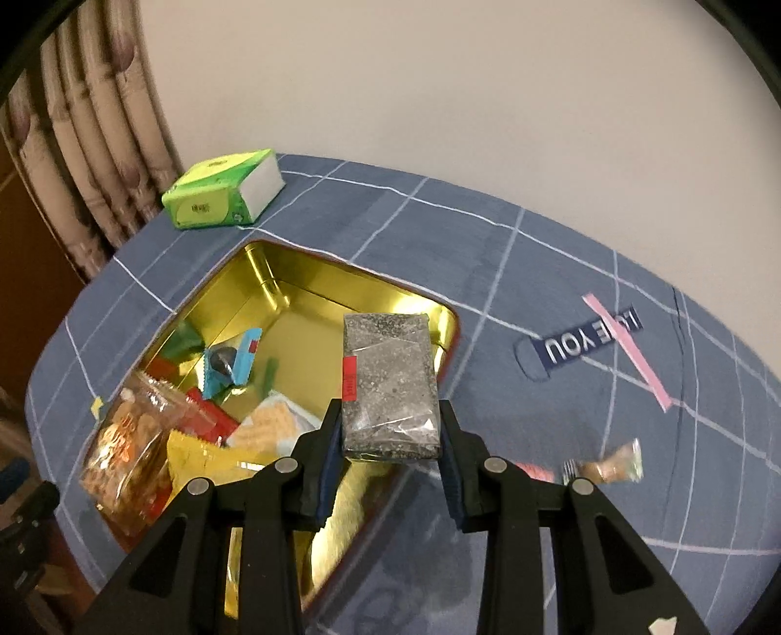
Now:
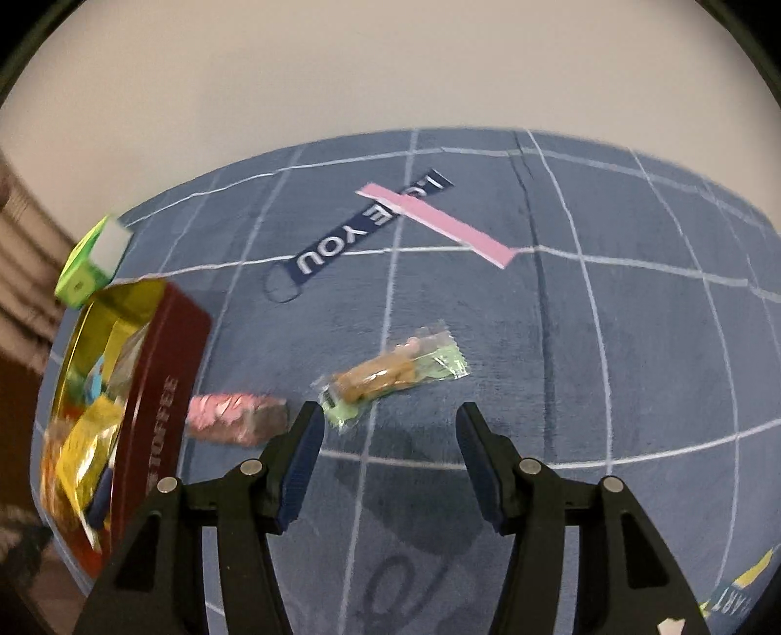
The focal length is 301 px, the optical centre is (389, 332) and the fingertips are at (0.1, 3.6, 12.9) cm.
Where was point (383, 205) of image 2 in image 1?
[605, 325]
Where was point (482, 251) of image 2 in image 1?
[657, 395]
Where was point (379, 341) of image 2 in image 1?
[601, 443]
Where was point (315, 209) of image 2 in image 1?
[549, 294]
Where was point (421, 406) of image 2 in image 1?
[617, 495]
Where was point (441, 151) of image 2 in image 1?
[634, 288]
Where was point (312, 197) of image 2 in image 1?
[546, 279]
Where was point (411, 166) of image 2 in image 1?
[618, 293]
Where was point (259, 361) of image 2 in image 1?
[512, 428]
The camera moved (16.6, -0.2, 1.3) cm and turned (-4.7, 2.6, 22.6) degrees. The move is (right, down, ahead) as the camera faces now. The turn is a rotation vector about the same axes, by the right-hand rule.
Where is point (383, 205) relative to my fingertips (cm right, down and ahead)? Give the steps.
Match in image 1: (605, 325)
Lens distortion: too large to triangulate
Depth by eye ~ 20.9 cm
Right of the camera ~ -0.4 cm
Down from the camera ~ -9.3 cm
From the fingertips = (right, down, depth) - fingertips = (-0.4, -9.3, 20.9) - (0.1, 3.6, 12.9) = (-0.5, -12.9, 8.0) cm
Would closing now pinch that exact spot? no
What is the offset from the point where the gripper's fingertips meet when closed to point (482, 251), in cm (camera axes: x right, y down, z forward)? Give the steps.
Match in image 1: (657, 395)
Lens distortion: too large to triangulate
Depth by eye ~ 17.5 cm
Right of the camera ~ 5.8 cm
Down from the camera ~ -5.0 cm
From the fingertips = (right, down, depth) - fingertips = (5.8, -5.0, 17.5) - (0.1, 3.6, 12.9) = (5.7, -8.6, 4.6) cm
Would closing now pinch that exact spot? no
